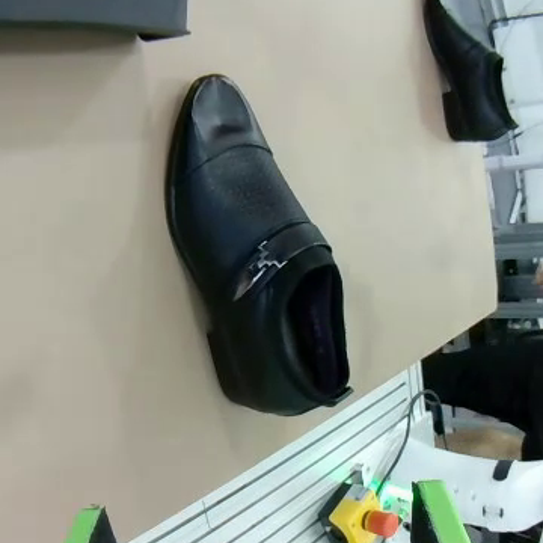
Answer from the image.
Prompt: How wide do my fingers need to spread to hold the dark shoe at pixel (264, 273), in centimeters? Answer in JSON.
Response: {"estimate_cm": 9.9}

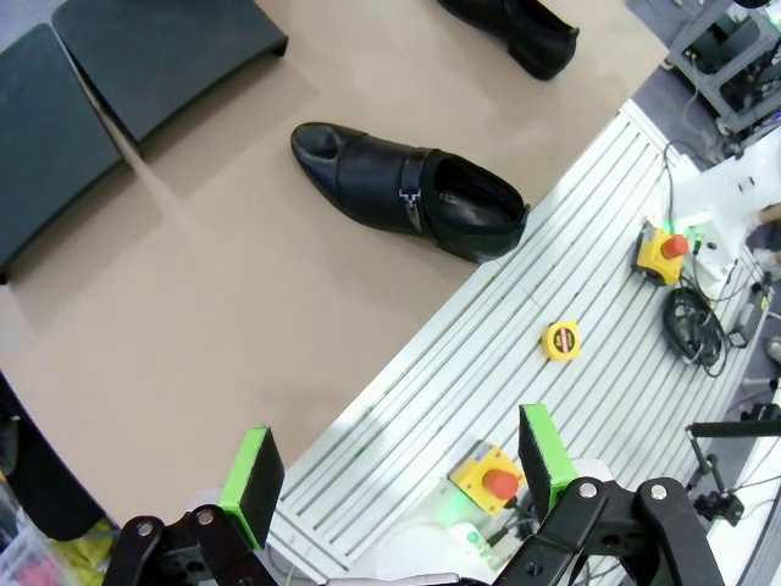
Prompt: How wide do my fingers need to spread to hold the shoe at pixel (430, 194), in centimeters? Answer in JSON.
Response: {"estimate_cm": 9.3}

